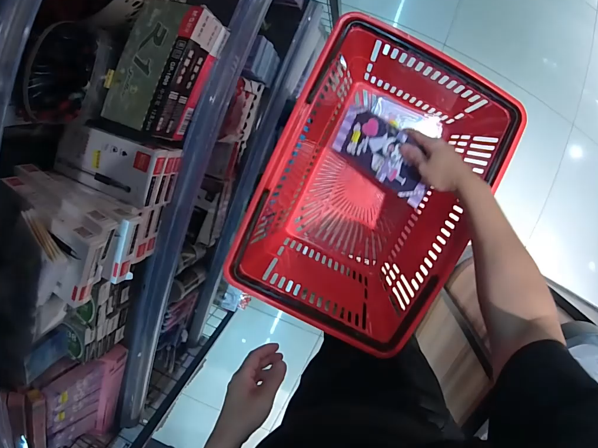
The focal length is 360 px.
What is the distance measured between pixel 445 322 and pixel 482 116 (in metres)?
0.62

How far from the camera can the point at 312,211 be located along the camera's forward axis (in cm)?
78.3

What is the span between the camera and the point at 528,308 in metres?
0.32

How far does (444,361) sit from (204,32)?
88.3cm

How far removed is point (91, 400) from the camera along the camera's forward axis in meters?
0.46

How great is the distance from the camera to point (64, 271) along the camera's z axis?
0.30 metres

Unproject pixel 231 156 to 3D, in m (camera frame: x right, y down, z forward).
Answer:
(-0.134, -0.137, 0.715)

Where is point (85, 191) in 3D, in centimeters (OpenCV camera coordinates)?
(-24.1, -4.2, 36.1)

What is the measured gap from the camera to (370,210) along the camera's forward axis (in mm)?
755

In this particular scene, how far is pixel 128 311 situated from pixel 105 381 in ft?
0.42

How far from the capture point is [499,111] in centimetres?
56.7

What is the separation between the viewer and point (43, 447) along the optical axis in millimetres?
370

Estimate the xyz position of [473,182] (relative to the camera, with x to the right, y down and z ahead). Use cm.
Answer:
(24.0, -6.0, 45.6)

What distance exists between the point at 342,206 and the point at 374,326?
0.27m

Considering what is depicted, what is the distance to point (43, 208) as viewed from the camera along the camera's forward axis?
0.30m

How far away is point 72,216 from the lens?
0.31m
